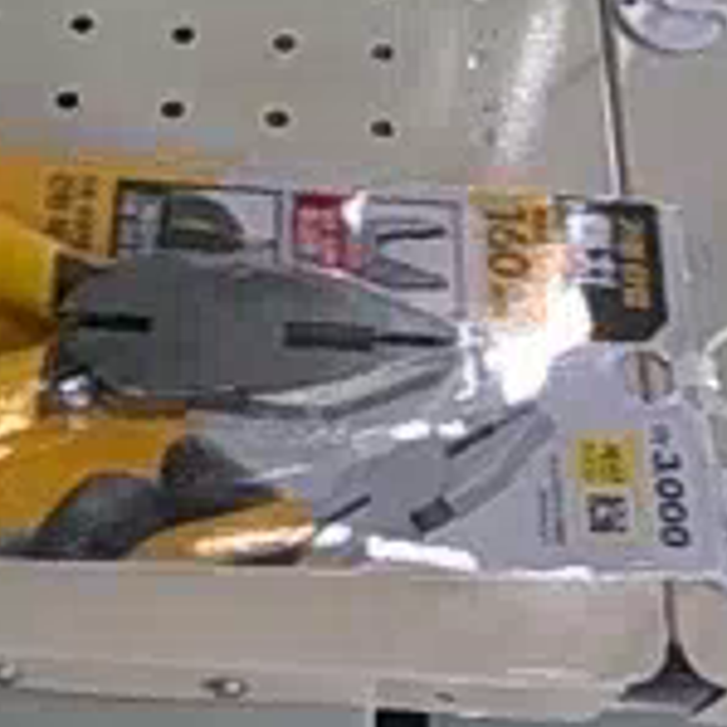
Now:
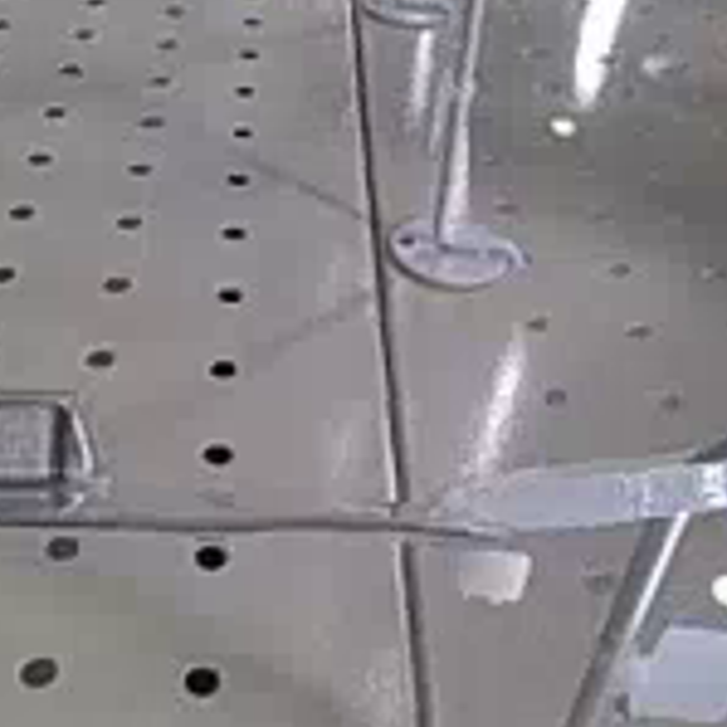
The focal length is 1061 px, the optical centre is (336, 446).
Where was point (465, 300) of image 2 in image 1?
[682, 63]
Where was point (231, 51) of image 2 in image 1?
out of view
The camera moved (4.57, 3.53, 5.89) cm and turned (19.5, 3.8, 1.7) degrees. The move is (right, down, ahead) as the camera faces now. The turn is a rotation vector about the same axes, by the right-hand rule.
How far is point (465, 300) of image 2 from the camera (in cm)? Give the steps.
Match in image 1: (682, 63)
Lens distortion: small
Corrected for the turn = (682, 63) rotated by (-19.5, -3.8, -1.7) degrees = (582, 435)
Disparity in y = 435 − 300 = 135 px
Pixels from centre = 435 − 446 = -11 px
Depth = (focal length × move down − pixels from centre × move ahead) / disparity = (1061 × 3.53 − (-11) × 5.89) / 135 = (3745.33 − (-64.79)) / 135 = 3810.12 / 135 = 28.2 cm
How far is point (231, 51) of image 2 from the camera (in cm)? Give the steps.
Match in image 1: out of view, so can't triangulate
Depth by eye ≈ 37.6 cm
